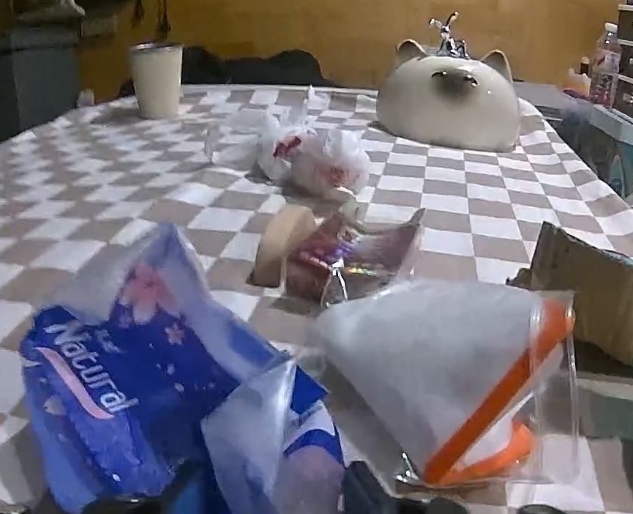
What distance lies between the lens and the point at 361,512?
10.2 cm

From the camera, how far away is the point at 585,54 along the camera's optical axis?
143.4 centimetres

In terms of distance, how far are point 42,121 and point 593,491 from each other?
1683mm

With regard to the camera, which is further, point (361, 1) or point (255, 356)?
point (361, 1)

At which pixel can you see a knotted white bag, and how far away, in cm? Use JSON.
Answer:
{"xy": [315, 153], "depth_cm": 40.0}

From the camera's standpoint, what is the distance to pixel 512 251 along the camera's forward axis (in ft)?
1.170

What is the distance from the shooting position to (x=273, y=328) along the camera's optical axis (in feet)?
0.845

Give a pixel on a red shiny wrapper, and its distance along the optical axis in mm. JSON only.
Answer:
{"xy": [336, 252], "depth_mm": 289}

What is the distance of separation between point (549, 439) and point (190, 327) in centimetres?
14.3

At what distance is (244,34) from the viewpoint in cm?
156.7

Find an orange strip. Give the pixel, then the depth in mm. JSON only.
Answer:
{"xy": [498, 404], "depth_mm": 157}

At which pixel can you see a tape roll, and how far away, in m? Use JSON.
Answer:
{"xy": [277, 246], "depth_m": 0.294}

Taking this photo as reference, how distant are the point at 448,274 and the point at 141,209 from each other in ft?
0.751

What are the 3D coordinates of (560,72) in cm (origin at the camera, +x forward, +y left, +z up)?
(146.9, -73.4, 57.9)

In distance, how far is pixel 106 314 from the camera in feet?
0.528

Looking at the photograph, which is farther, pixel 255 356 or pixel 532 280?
pixel 532 280

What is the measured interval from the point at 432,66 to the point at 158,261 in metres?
0.528

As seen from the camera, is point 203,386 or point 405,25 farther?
point 405,25

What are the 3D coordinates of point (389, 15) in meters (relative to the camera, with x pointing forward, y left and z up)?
(1.494, -0.221, 0.717)

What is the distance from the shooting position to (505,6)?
4.694 ft

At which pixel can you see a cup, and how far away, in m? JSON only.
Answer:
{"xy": [154, 77], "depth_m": 0.703}

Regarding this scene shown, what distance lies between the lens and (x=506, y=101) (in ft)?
1.973
